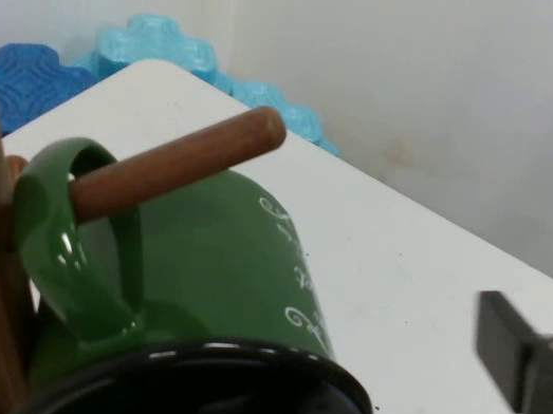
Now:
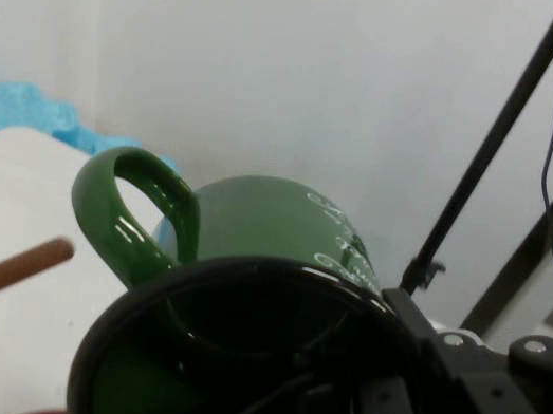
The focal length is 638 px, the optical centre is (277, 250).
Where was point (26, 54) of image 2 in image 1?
out of view
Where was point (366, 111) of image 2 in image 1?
[541, 69]
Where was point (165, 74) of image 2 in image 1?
[309, 20]
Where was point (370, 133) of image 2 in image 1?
[543, 96]
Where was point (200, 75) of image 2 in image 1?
[348, 22]
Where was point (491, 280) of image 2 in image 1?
out of view
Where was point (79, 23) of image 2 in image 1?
out of view
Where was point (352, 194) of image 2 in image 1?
[509, 169]
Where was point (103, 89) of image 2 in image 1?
[240, 36]
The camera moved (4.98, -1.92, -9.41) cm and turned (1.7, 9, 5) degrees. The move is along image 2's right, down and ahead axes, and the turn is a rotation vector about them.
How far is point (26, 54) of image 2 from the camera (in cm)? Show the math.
Match in image 1: out of view, so can't triangulate
Depth by eye ~ 89.4 cm
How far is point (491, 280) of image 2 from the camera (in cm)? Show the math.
Match in image 1: out of view, so can't triangulate
Depth by eye ~ 112.0 cm
